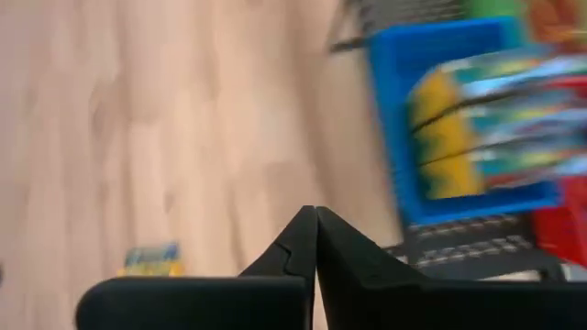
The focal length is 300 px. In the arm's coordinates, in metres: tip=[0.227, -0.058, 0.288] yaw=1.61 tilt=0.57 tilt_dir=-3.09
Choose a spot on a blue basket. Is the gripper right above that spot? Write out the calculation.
Blue basket: pixel (408, 49)
Spot straight below the gripper: (301, 227)
Gap right in the picture: about 0.089 m
Gap up in the picture: about 0.147 m
Picture right, in the arm's axes = (cos(yaw), sin(yaw)) = (cos(1.61), sin(1.61)) = (-0.039, 0.999)
Picture up, in the arm's axes = (-sin(yaw), cos(yaw)) = (-0.999, -0.039)
Move = gap right * picture right + gap up * picture up = 0.089 * (-0.039, 0.999) + 0.147 * (-0.999, -0.039) = (-0.150, 0.083) m
Target = tip + move = (0.227, -0.058) + (-0.150, 0.083) = (0.077, 0.025) m
Length of the move = sqrt((-0.150)^2 + 0.083^2) = 0.171 m
Lined up (within 0.02 m)? 0.171 >= 0.02, so no
